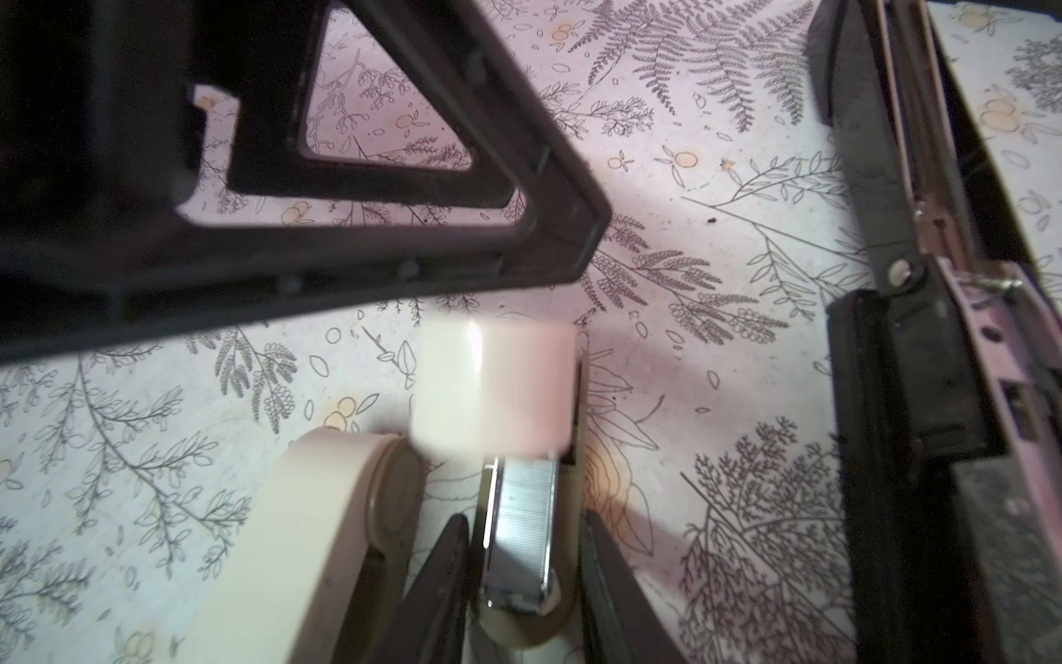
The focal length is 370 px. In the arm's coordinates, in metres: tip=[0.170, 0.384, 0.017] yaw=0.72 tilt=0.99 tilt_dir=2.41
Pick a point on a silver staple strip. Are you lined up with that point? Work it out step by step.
Silver staple strip: pixel (520, 534)
Going straight down, the gripper lands at: (520, 535)
Offset right in the picture ≈ 0.003 m
Offset up in the picture ≈ -0.001 m
Picture right, in the arm's axes = (cos(yaw), sin(yaw)) = (cos(0.72), sin(0.72)) = (0.752, 0.659)
Picture up, in the arm's axes = (-sin(yaw), cos(yaw)) = (-0.659, 0.752)
Move = offset right × picture right + offset up × picture up = 0.003 × (0.752, 0.659) + (-0.001) × (-0.659, 0.752) = (0.003, 0.001) m
Goal = tip + move = (0.170, 0.384) + (0.003, 0.001) = (0.173, 0.385) m
Length of the move = √(0.003² + 0.001²) = 0.003 m
Lined up (within 0.02 m)? 0.003 < 0.02, so yes
